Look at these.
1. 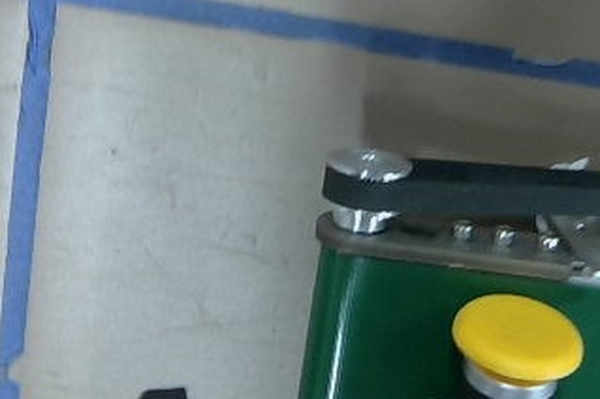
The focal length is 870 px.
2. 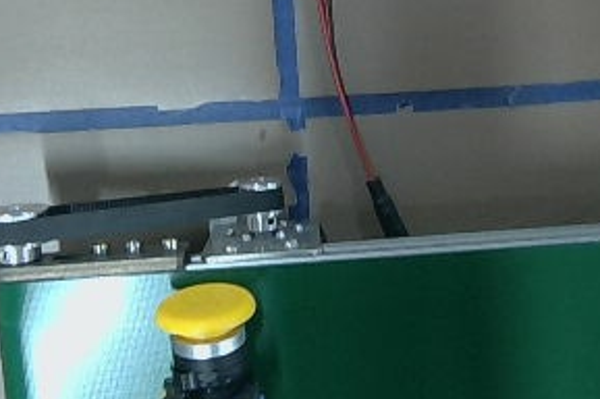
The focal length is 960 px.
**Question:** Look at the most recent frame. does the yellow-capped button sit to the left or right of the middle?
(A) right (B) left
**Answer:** B

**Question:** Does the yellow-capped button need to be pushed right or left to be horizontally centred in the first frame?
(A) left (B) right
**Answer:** A

